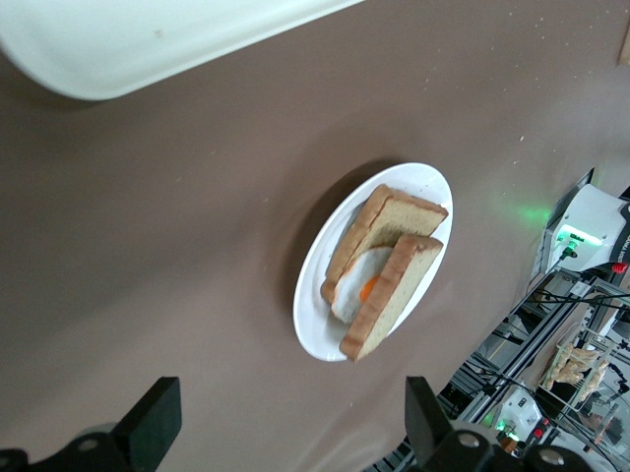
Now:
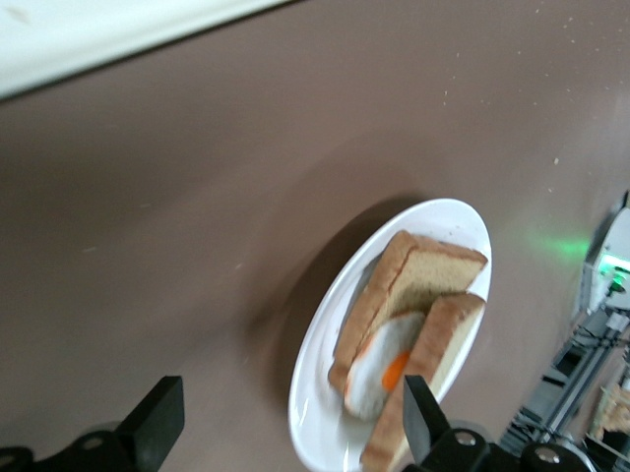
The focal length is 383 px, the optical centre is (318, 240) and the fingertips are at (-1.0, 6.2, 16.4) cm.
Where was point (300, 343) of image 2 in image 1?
[302, 263]
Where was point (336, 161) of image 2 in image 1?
[338, 130]
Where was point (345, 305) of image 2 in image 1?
[337, 237]
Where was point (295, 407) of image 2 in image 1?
[297, 309]
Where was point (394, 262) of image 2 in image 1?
[374, 206]
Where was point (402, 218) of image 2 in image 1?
[383, 175]
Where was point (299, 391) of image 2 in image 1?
[300, 299]
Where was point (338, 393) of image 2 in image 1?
[327, 302]
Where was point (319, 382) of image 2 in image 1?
[314, 292]
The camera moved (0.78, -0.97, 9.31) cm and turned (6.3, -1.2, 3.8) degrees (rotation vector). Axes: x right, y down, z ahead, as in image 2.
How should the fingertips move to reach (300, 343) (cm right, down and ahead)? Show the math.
Match in image 1: (302, 263)
Lens distortion: small
Corrected for the turn = (302, 263) rotated by (-6.3, 1.2, -3.8) degrees = (313, 306)
Parallax in y = 306 - 343 = -37 px
Pixels from centre = 306 - 240 = 66 px
Depth = (focal length × move down - pixels from centre × move ahead) / parallax = (383 × (-0.97) - 66 × 9.31) / (-37) = (-371.51 - 614.46) / (-37) = -985.97 / (-37) = 26.6 cm
Right of the camera = (x - centre x) × depth / focal length = (300 - 318) × 26.6 / 383 = -1.3 cm
Down from the camera = (y - centre y) × depth / focal length = (343 - 240) × 26.6 / 383 = 7.2 cm
Offset = (right, down, depth) - fingertips = (-1.3, 7.2, 26.6) - (-1.0, 6.2, 16.4) = (-0.3, 1.0, 10.2) cm
Is that point where the fingertips would close? no
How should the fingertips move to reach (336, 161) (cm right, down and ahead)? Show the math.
Match in image 1: (338, 130)
Lens distortion: small, but the shift is too small to rely on once the turn is undone
Estimated depth ≈ 23.2 cm
Right of the camera = (x - centre x) × depth / focal length = (336 - 318) × 23.2 / 383 = 1.1 cm
Down from the camera = (y - centre y) × depth / focal length = (161 - 240) × 23.2 / 383 = -4.8 cm
Offset = (right, down, depth) - fingertips = (1.1, -4.8, 23.2) - (-1.0, 6.2, 16.4) = (2.1, -11.0, 6.8) cm
Is that point where the fingertips would close? no
